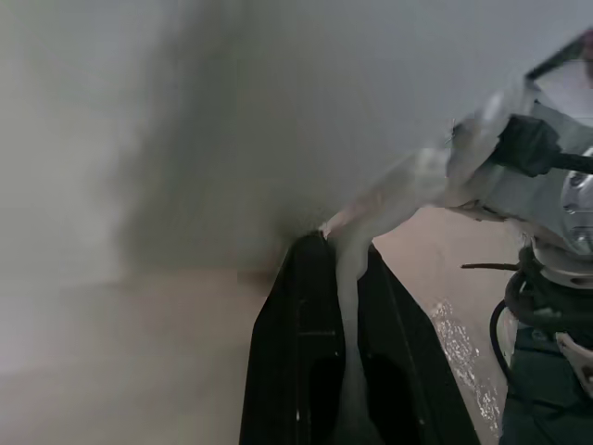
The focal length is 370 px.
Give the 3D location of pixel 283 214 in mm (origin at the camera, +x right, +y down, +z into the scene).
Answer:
(-3, -2, 83)

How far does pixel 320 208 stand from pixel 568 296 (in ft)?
0.650

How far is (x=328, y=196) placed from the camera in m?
0.079

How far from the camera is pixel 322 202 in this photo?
0.261ft

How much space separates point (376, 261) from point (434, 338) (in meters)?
0.017

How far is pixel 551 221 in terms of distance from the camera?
0.156 m

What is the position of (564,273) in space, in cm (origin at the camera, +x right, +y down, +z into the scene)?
(13.9, 2.5, 18.7)

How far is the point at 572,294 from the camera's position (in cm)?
20.2

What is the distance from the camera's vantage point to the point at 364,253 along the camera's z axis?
7.3 centimetres

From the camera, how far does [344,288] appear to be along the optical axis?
0.069m

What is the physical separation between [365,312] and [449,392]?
18 mm

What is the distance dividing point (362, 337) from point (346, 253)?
0.69 inches

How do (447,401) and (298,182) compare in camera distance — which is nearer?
(447,401)

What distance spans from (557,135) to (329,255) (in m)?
0.107

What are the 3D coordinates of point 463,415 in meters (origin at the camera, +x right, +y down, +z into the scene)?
(0.025, 0.029, 0.054)

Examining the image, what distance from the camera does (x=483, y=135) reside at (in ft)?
0.348

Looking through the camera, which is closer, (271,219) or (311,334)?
(311,334)

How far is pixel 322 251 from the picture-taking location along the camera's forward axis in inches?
2.88

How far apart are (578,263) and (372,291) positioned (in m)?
0.173

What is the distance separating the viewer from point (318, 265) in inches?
2.79
